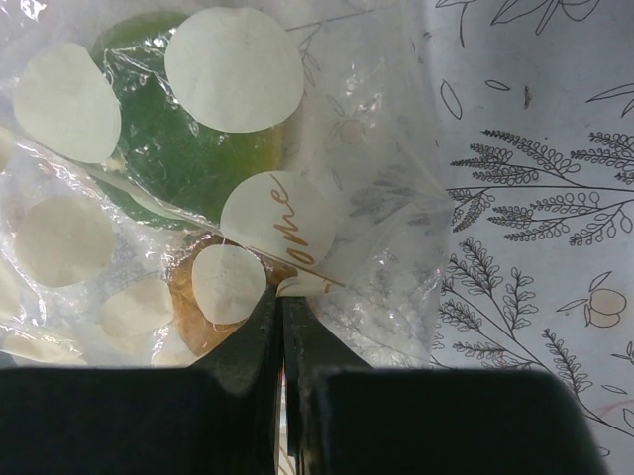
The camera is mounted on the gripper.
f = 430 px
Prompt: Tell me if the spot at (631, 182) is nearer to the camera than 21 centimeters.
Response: Yes.

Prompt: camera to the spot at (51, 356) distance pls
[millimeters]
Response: ~139 millimeters.

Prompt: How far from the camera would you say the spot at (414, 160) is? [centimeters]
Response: ~14.8 centimeters.

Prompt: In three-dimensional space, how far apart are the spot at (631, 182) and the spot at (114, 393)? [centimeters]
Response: ~14.6 centimeters.

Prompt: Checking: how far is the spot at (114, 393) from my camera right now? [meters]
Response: ~0.032 meters.

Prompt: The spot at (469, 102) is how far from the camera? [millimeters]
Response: ~139 millimeters.

